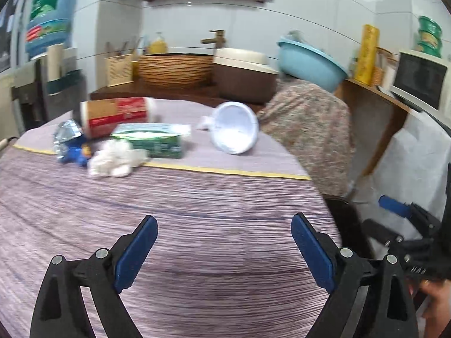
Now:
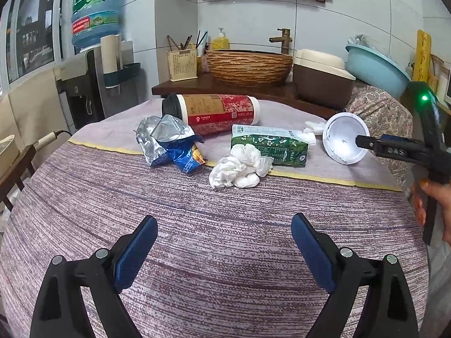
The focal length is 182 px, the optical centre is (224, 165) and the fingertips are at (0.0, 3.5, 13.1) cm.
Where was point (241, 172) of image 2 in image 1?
[113, 163]
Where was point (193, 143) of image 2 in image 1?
[85, 141]
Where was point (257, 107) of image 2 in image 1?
[152, 107]
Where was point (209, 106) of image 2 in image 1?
[105, 110]
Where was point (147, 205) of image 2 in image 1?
[51, 192]
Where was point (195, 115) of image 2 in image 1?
[94, 118]
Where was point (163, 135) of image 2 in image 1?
[64, 137]
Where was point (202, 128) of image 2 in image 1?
[102, 129]
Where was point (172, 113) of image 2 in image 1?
[76, 117]
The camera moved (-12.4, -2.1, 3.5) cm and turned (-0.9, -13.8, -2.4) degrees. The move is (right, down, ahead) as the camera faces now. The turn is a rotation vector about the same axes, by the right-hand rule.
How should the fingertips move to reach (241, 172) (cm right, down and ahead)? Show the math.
Same point in image 1: (113, 163)
Lens distortion: too large to triangulate
Depth by eye ~ 22.7 cm
Right of the camera = (x - centre x) * depth / focal length = (241 - 224) * 22.7 / 182 = 2.1 cm
Down from the camera = (y - centre y) * depth / focal length = (172 - 165) * 22.7 / 182 = 0.9 cm
Offset = (right, down, depth) - fingertips = (2.1, 0.9, 22.7) - (0.0, 3.5, 13.1) = (2.1, -2.6, 9.6) cm
Would closing now pinch that exact spot? no
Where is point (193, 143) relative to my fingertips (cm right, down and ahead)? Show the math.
Same point in image 1: (85, 141)
Lens distortion: too large to triangulate
Depth by eye ~ 24.5 cm
Right of the camera ~ -4.3 cm
Down from the camera ~ -3.1 cm
Offset = (right, down, depth) - fingertips = (-4.3, -3.1, 24.5) - (0.0, 3.5, 13.1) = (-4.3, -6.6, 11.4) cm
Would closing now pinch that exact spot? no
